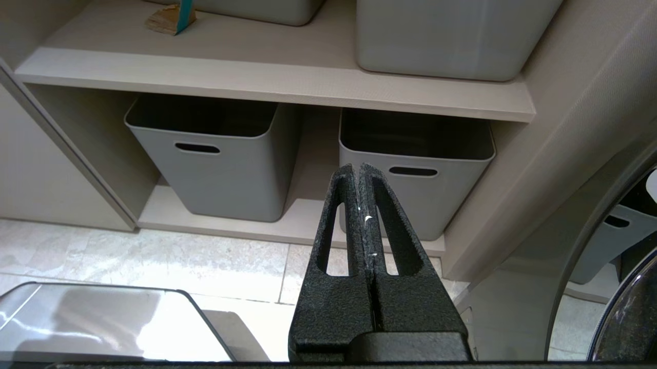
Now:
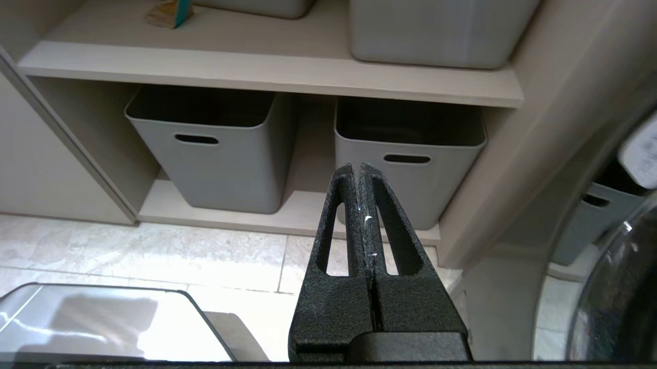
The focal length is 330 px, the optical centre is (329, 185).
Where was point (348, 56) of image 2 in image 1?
[354, 65]
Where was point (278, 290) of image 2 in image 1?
[279, 301]
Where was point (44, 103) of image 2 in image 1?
[42, 111]
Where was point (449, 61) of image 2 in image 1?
[459, 73]
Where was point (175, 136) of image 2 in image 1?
[176, 145]
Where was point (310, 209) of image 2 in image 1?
[312, 218]
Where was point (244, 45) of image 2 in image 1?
[247, 53]
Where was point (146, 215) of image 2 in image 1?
[146, 222]
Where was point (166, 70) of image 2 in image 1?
[167, 79]
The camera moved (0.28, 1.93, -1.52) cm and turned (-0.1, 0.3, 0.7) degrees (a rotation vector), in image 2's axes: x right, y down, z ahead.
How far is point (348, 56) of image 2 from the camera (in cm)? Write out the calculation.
In image 1: (354, 65)
Lens distortion: small
With the camera's turn undone = (354, 65) rotated by (0.1, -0.3, -0.7) degrees = (351, 64)
Shift in y = 64 - 56 = 8 px, too small to triangulate
Estimated depth ≈ 49.9 cm
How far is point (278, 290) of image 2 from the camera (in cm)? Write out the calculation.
In image 1: (279, 301)
Lens distortion: small
With the camera's turn undone = (279, 301) rotated by (0.1, -0.3, -0.7) degrees = (279, 301)
Shift in y = 301 - 290 = 11 px
Pixels from centre = 301 - 185 = 116 px
Depth = (focal length × move down - pixels from centre × move ahead) / shift = (330 × 1.93 - 116 × (-1.52)) / 11 = (636.9 - (-176.32)) / 11 = 813.22 / 11 = 73.9 cm
